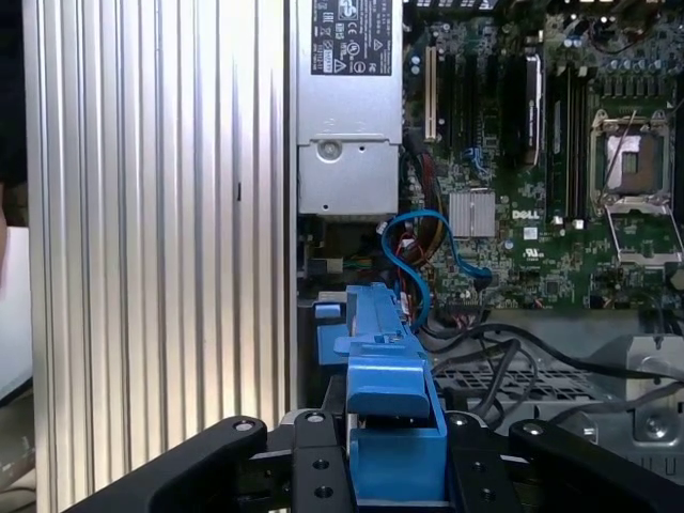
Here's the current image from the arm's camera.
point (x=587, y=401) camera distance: 335 mm.
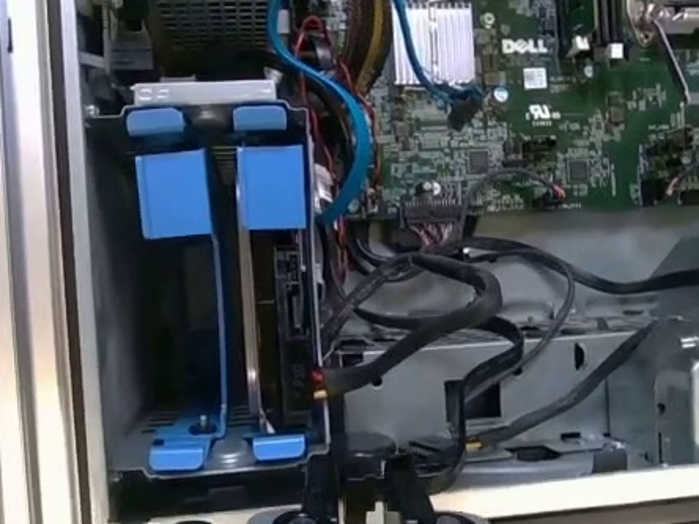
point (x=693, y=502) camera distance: 204 mm.
